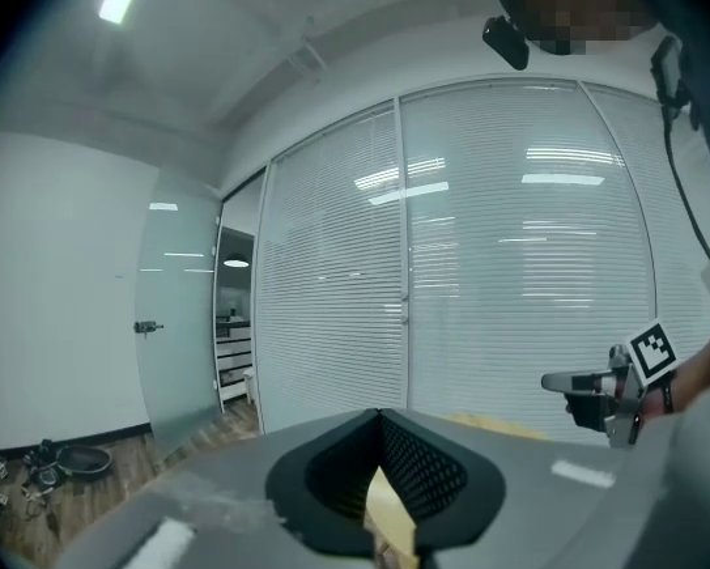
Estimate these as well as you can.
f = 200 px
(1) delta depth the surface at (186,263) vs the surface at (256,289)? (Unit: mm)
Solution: about 237 millimetres
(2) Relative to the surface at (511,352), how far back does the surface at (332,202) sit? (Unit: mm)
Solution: about 479 millimetres
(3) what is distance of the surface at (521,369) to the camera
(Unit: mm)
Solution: about 564 millimetres
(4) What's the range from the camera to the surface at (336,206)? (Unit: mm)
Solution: about 1054 millimetres
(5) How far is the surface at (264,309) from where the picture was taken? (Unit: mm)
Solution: about 1354 millimetres
